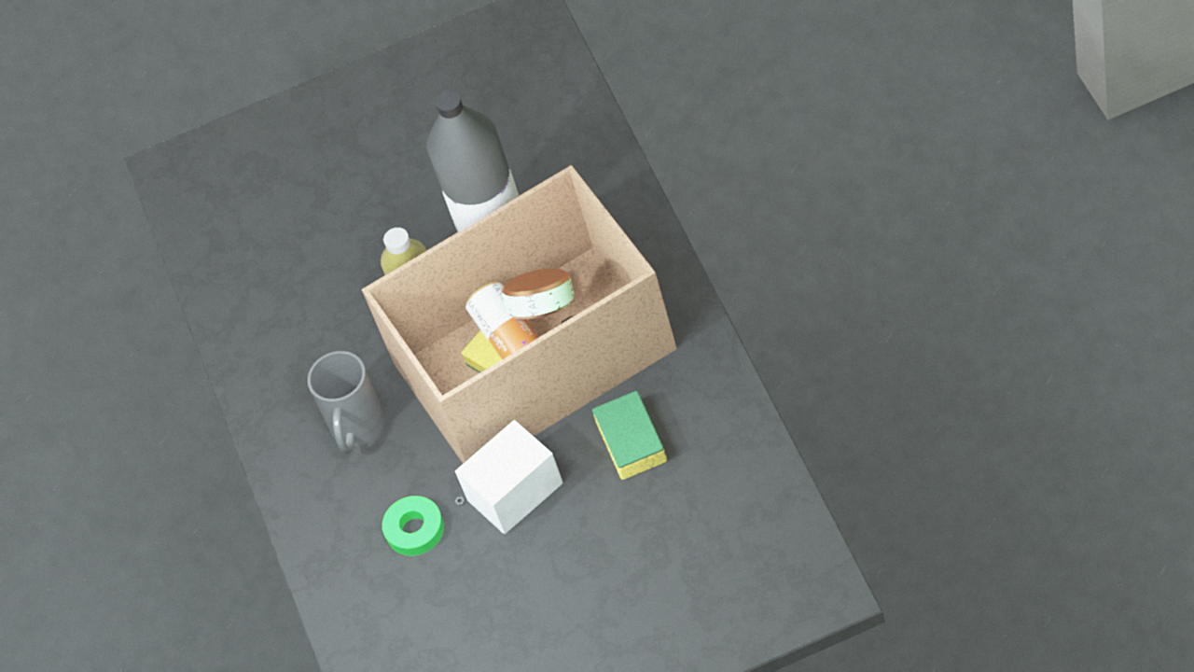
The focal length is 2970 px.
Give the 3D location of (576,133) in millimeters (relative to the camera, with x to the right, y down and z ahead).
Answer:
(-26, -266, 3889)

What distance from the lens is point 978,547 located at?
421.8cm

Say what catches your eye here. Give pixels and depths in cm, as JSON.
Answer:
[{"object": "box", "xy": [509, 477], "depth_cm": 353.3}, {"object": "mug", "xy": [346, 399], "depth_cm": 359.8}]

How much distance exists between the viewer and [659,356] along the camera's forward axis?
3.668 metres

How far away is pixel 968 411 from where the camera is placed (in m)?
4.342

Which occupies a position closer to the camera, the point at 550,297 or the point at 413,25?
the point at 550,297

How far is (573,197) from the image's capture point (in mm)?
3684

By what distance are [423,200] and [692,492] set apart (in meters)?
0.589

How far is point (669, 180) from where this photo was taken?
4664 millimetres

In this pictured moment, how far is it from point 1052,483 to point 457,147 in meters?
1.149

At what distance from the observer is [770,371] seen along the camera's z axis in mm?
4440

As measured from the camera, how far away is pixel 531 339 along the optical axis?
3.617 meters

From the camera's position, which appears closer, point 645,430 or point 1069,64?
point 645,430

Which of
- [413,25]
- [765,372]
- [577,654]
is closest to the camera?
[577,654]

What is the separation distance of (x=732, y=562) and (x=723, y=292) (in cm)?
108.3

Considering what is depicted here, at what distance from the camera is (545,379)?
3.573 metres

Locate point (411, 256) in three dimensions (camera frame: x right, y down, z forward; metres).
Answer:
(-0.230, -0.099, 3.678)

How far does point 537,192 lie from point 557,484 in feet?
1.180
